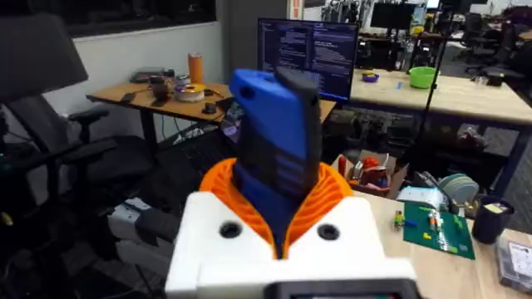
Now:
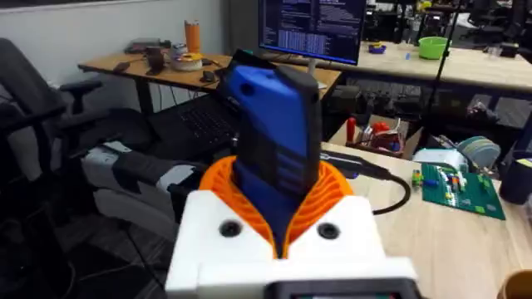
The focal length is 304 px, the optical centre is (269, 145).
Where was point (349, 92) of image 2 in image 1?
[344, 117]
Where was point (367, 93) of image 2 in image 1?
[362, 117]
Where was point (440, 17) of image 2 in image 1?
[429, 48]
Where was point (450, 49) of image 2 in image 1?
[439, 79]
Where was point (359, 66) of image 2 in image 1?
[352, 96]
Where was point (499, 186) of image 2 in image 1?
[472, 226]
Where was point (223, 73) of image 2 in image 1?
[224, 104]
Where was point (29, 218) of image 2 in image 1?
[41, 249]
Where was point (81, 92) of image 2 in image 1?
[88, 121]
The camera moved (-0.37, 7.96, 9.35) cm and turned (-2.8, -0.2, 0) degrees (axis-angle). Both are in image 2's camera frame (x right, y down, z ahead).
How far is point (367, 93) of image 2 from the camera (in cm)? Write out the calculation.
Same point in image 1: (362, 117)
Lens distortion: small
Corrected for the turn = (362, 117) rotated by (2.8, 0.2, 0) degrees = (364, 102)
Disparity in y = 102 − 93 = 9 px, too small to triangulate
Estimated depth ≈ 296.9 cm
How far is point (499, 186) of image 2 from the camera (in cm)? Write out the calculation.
Same point in image 1: (472, 226)
Lens distortion: small
Corrected for the turn = (472, 226) rotated by (2.8, 0.2, 0) degrees = (471, 210)
Disparity in x = 471 − 499 = -28 px
Pixels from centre = 471 − 269 = 202 px
Depth = (focal length × move right − pixels from centre × move ahead) / disparity = (304 × (-0.37) − 202 × 9.35) / (-28) = (-112.48 − 1888.7) / (-28) = -2001.18 / (-28) = 71.5 cm
